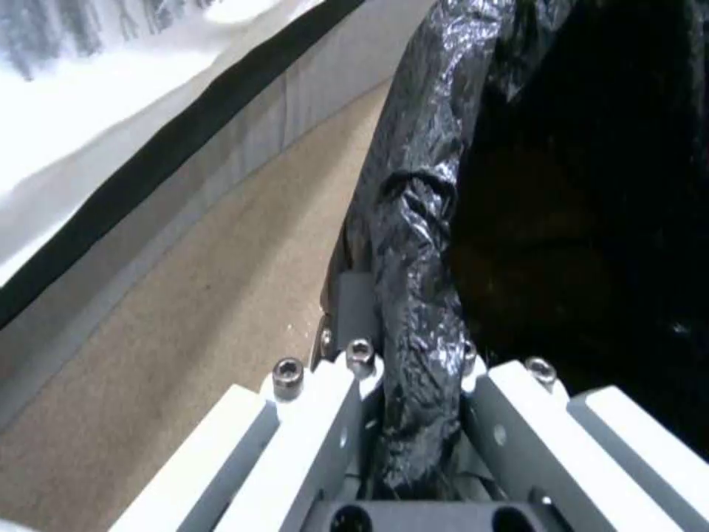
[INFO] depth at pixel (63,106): 19.4 cm.
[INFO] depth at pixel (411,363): 9.0 cm.
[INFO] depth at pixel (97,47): 21.1 cm.
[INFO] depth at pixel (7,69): 16.6 cm.
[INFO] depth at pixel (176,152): 39.6 cm.
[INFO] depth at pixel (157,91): 25.9 cm.
